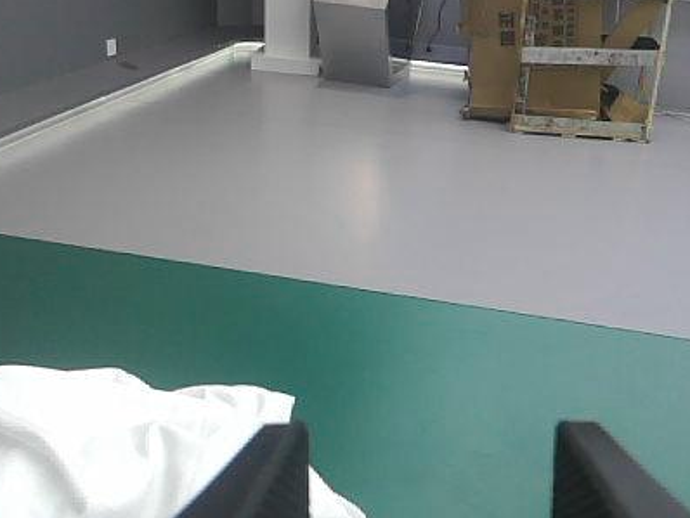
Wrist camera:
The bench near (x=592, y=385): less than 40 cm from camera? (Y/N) N
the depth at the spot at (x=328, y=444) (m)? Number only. 0.594
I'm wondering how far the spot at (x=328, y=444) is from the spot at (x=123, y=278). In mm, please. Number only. 326
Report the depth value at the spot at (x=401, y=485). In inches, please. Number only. 21.8
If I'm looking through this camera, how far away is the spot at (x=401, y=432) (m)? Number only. 0.611
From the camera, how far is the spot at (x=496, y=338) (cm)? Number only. 75.1
